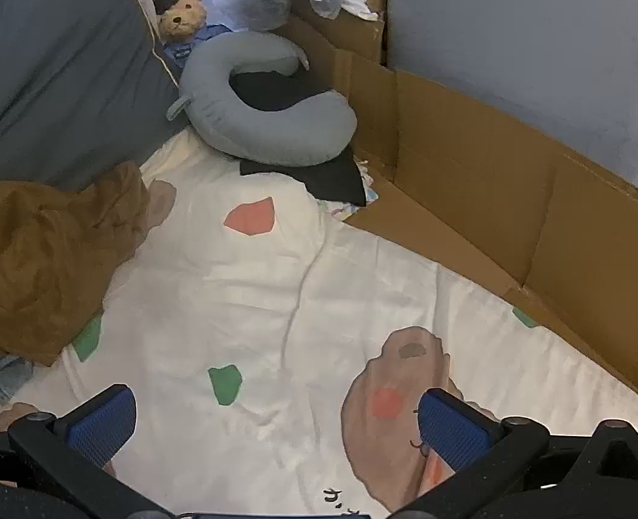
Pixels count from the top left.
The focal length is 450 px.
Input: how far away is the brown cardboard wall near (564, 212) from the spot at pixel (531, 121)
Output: 12.8 cm
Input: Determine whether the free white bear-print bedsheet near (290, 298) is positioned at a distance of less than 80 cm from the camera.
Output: yes
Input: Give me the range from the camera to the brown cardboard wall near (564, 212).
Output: 49.3 cm
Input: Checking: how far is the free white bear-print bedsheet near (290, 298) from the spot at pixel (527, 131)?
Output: 37.2 cm
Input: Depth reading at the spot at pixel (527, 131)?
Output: 50.2 cm
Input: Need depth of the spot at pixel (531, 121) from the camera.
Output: 52.6 cm
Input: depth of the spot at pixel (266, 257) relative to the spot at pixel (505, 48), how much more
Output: 11.5 cm
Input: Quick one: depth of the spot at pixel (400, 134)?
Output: 71.4 cm
